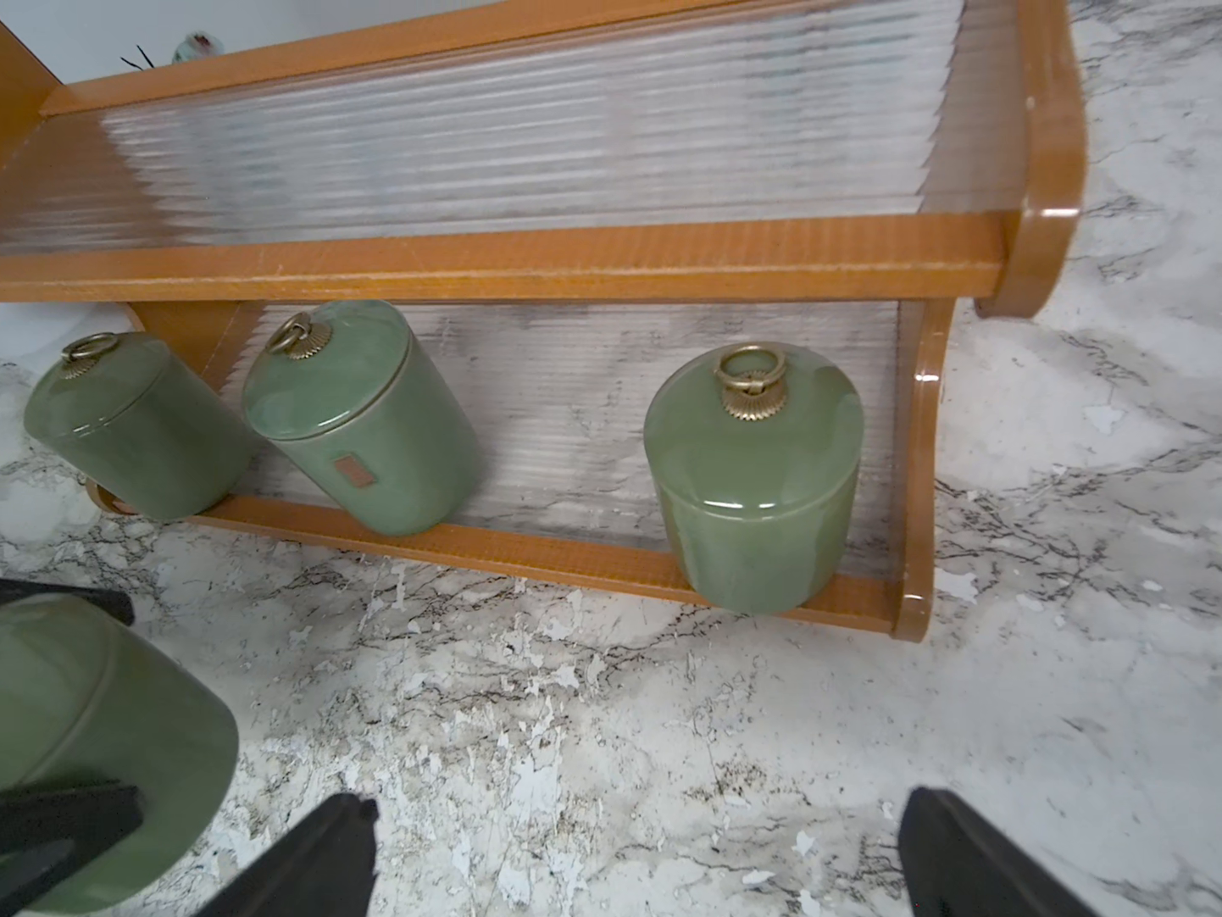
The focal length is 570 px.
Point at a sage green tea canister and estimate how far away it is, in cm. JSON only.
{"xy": [752, 429], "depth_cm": 18.7}
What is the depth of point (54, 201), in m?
0.27
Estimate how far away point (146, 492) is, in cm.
31.7
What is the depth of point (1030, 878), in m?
0.07
